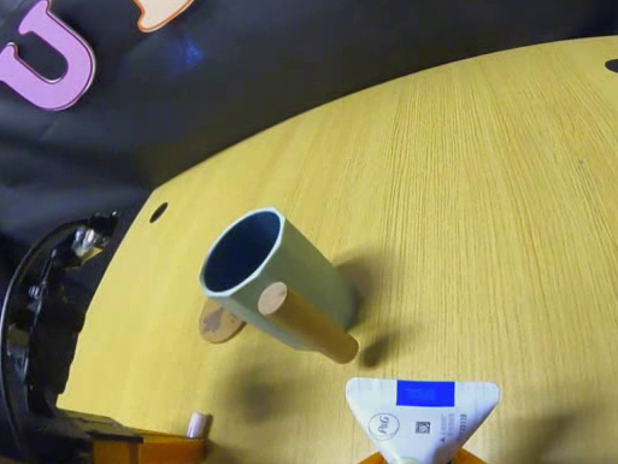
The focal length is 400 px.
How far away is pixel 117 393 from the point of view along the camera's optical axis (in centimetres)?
43.2

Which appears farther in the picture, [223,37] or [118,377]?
[223,37]

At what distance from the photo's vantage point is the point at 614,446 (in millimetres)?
118

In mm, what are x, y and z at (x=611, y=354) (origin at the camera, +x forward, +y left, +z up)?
(153, -163, -73)

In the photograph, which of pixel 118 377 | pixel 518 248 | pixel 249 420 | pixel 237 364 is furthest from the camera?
pixel 118 377

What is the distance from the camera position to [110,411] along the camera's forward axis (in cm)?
41.9

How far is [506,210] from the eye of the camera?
26.9 centimetres

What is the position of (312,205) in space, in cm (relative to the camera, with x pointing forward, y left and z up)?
(42.5, -0.3, 3.3)

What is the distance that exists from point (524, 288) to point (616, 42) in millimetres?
495

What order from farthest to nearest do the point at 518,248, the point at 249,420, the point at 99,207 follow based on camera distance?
the point at 99,207
the point at 249,420
the point at 518,248

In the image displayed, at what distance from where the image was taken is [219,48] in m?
0.57

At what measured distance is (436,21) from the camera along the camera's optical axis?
48.8 cm

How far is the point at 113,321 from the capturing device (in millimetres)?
560

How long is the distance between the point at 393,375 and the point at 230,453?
16.1 centimetres

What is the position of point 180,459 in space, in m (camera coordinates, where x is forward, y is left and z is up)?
(0.251, 0.120, -0.194)

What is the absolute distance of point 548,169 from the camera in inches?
10.75

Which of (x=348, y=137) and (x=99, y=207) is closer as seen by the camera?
(x=348, y=137)

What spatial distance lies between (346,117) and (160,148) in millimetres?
415

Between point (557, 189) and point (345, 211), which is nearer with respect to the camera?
point (557, 189)

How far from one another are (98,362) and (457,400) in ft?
1.94

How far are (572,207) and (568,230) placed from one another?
0.085 ft

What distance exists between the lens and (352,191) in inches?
15.81

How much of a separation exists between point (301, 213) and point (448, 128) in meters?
0.19
